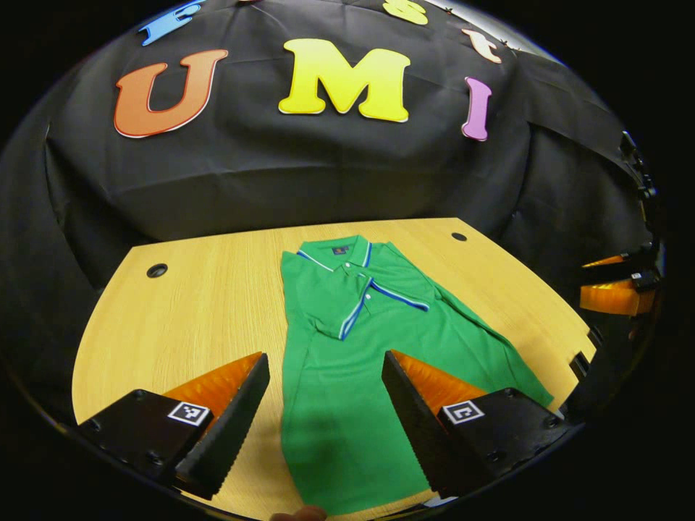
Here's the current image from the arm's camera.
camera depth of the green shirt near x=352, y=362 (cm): 26
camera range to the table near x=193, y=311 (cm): 29
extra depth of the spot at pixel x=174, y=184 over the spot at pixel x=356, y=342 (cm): 14
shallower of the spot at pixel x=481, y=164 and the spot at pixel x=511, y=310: spot at pixel x=511, y=310
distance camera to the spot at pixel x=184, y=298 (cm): 31
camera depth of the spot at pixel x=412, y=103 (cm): 49
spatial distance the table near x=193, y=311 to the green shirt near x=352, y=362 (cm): 25
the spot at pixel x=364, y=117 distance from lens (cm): 49
